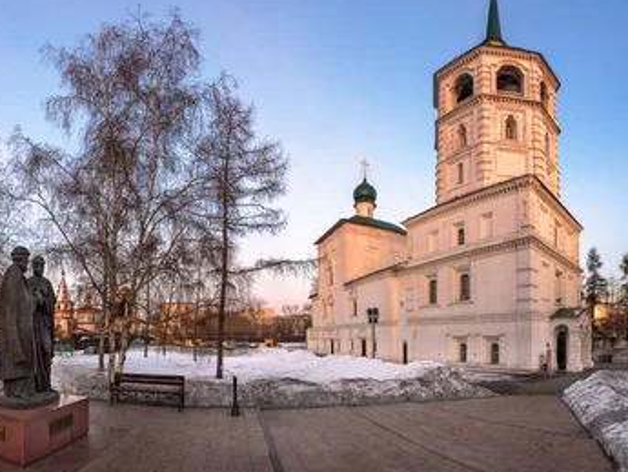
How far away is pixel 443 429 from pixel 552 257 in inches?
1011

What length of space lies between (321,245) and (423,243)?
19.7 meters

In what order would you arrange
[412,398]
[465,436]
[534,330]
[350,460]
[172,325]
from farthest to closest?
[534,330]
[172,325]
[412,398]
[465,436]
[350,460]

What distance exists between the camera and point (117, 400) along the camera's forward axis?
1272 centimetres

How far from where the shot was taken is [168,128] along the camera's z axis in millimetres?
14876

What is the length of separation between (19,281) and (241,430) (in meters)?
5.37

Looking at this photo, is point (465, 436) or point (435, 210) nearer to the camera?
point (465, 436)

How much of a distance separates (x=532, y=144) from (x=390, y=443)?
29.4m

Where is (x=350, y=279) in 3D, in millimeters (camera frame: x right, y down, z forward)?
(3540, 4486, 48461)

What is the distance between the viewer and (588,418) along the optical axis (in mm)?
11584

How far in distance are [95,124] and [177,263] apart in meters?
5.20

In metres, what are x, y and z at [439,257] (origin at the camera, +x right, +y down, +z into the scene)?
(8.91, 1.57, 34.67)

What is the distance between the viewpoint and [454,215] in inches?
1349

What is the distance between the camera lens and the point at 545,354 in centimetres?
2899

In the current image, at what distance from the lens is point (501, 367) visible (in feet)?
96.7

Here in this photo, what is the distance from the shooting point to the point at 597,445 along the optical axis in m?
9.60

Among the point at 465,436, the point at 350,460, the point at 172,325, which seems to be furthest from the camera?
the point at 172,325

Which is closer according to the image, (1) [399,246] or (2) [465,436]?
(2) [465,436]

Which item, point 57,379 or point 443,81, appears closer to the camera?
point 57,379

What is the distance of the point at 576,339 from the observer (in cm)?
3045

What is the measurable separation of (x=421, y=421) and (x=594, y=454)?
365 cm

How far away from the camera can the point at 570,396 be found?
15.5m

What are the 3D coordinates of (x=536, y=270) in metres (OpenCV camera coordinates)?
(13.10, 2.06, 29.21)
